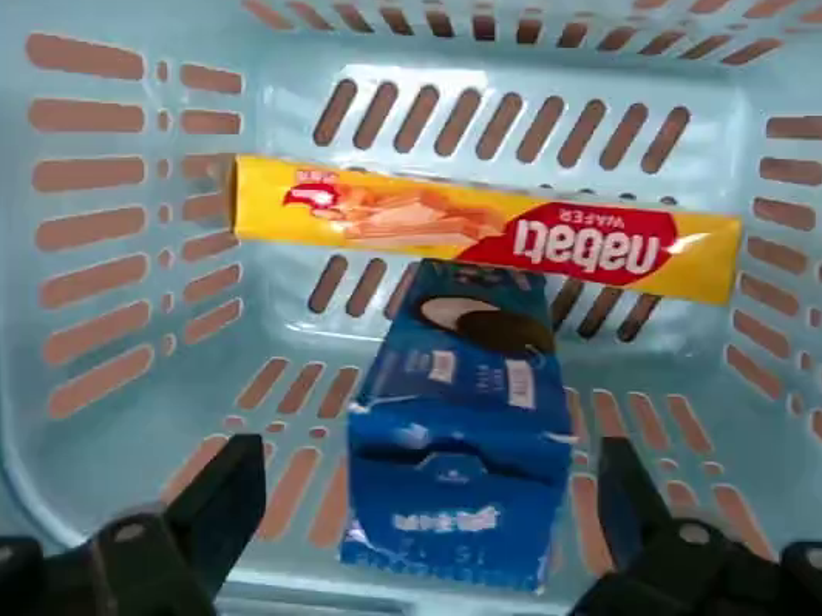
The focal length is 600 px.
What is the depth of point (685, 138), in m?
0.312
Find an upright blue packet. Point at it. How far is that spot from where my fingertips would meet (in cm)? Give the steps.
Where the fingertips would meet: at (434, 448), depth ≈ 15.6 cm
Upright blue packet: at (456, 454), depth ≈ 16.1 cm
Ahead = object depth − fingertip depth = 16.1 − 15.6 = 0.5 cm
Right of the fingertips ≈ 0.6 cm
Down from the fingertips ≈ 0.3 cm
Total distance = √(ahead² + right² + down²) = √(0.5² + 0.6² + 0.3²) = 0.8 cm
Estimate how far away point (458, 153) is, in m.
0.319
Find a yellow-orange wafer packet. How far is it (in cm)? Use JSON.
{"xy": [479, 223], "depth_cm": 22.4}
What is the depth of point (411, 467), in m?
0.162
